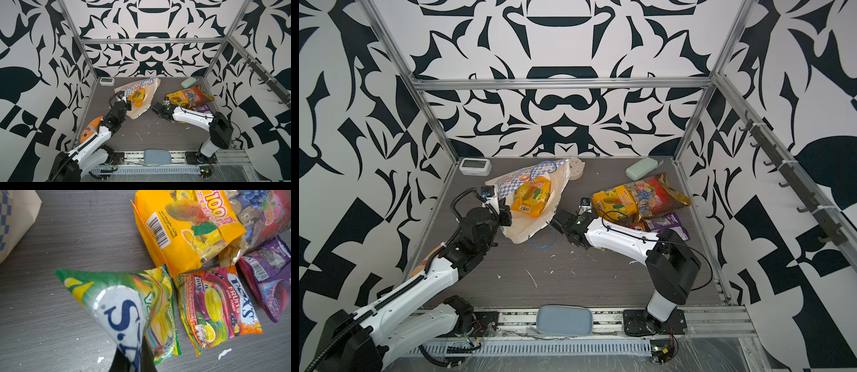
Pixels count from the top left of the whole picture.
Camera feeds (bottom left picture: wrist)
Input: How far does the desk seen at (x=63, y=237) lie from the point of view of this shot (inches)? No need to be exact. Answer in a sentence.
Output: The distance between the lens and the desk seen at (x=63, y=237) is 7 inches.
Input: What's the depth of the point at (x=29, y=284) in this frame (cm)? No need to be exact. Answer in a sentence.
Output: The point at (x=29, y=284) appears at a camera distance of 17 centimeters.
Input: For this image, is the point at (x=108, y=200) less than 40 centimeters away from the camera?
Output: Yes.
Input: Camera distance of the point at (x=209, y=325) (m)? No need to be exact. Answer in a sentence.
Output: The point at (x=209, y=325) has a depth from the camera of 0.17 meters.
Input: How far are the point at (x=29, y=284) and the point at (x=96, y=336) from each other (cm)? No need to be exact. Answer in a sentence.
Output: The estimated distance from the point at (x=96, y=336) to the point at (x=29, y=284) is 14 centimeters.
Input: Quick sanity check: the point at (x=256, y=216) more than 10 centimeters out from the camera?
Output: Yes.
